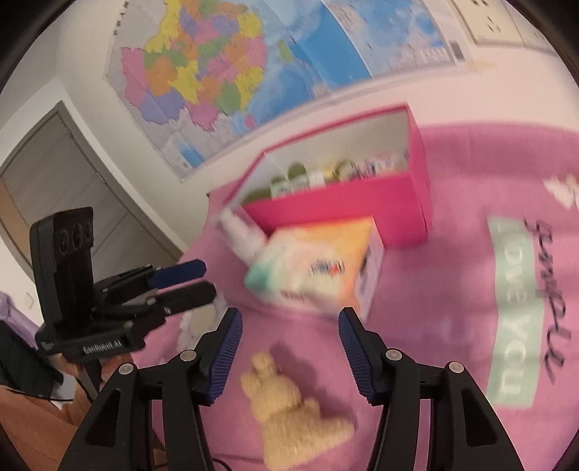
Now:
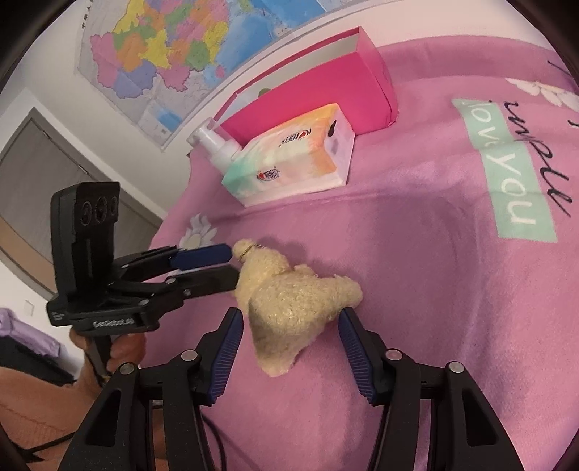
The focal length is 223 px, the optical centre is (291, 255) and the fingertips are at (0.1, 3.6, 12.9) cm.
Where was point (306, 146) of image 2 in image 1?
[336, 289]
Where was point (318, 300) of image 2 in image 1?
[318, 445]
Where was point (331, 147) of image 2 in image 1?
[360, 286]
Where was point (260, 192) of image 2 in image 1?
[282, 302]
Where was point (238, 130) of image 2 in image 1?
[264, 215]
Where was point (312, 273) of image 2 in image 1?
[317, 412]
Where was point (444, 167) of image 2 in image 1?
[461, 325]
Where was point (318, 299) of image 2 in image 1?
[318, 444]
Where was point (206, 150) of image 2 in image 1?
[229, 237]
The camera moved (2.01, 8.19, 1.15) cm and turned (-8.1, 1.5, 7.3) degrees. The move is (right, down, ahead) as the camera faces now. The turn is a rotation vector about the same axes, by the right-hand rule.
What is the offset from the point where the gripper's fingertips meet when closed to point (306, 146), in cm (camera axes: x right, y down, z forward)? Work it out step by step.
Match in image 1: (336, 289)
Lens distortion: too large to triangulate
Estimated depth ≈ 15.8 cm
Right of the camera ≈ 1.2 cm
Down from the camera ≈ -8.4 cm
From the fingertips = (right, down, depth) − fingertips = (1.2, -8.4, 15.8) − (0.1, 3.6, 12.9) = (1.1, -12.0, 2.9) cm
Would the fingertips close on that exact spot? no
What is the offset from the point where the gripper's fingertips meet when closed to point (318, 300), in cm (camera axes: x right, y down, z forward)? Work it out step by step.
Match in image 1: (318, 445)
Lens distortion: too large to triangulate
Estimated depth ≈ 11.4 cm
Right of the camera = (x − centre x) × depth ÷ focal length = (318 − 291) × 11.4 ÷ 223 = 1.4 cm
Down from the camera = (y − centre y) × depth ÷ focal length = (300 − 255) × 11.4 ÷ 223 = 2.3 cm
From the fingertips = (right, down, depth) − fingertips = (1.4, 2.3, 11.4) − (0.1, 3.6, 12.9) = (1.3, -1.3, -1.5) cm
Would the fingertips close on that exact spot? maybe
